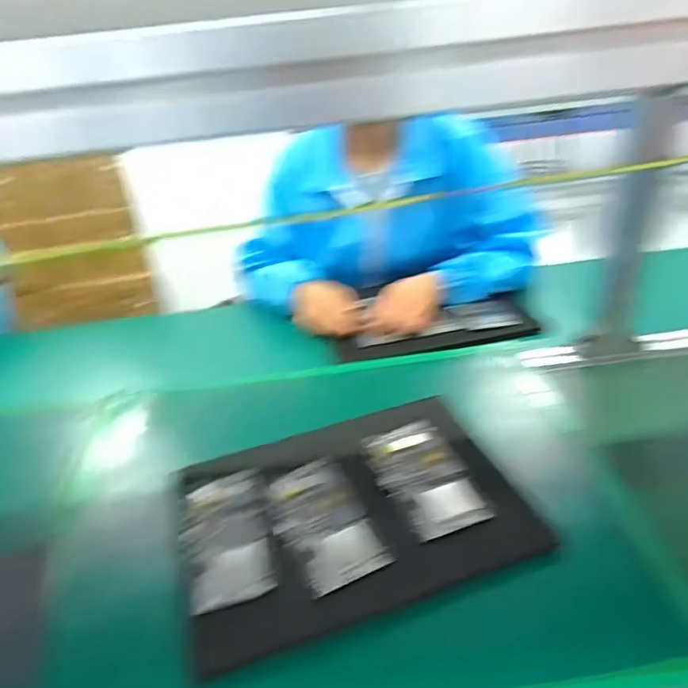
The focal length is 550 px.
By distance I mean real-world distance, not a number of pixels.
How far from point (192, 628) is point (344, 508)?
17.5 cm

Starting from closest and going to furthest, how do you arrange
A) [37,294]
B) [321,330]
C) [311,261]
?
[321,330] → [311,261] → [37,294]

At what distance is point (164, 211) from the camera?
4.714 feet

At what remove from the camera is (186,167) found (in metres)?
1.402

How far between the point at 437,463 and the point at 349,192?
0.520m

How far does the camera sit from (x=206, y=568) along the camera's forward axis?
0.517m

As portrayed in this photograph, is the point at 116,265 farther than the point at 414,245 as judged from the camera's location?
Yes

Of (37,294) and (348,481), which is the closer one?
(348,481)

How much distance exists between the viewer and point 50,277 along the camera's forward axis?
1.383 m

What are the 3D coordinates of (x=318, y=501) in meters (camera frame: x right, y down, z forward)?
(-0.027, 0.163, 0.571)

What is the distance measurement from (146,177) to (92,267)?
276mm

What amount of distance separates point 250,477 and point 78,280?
1.050m

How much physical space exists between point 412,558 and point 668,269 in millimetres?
1072

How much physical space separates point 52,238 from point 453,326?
1.030 meters

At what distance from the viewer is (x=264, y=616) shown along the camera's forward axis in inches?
19.28

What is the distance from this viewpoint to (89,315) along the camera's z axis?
1490 mm

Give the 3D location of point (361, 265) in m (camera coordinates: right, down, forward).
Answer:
(0.031, -0.142, 1.003)

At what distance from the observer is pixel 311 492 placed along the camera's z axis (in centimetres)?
58.3

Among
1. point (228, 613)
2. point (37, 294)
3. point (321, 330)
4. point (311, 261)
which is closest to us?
point (228, 613)

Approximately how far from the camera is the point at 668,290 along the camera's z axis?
50.74 inches

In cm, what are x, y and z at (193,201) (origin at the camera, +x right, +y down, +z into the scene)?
(-39.6, -37.5, 145.1)

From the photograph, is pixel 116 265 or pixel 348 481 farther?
pixel 116 265

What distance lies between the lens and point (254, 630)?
48.5 cm
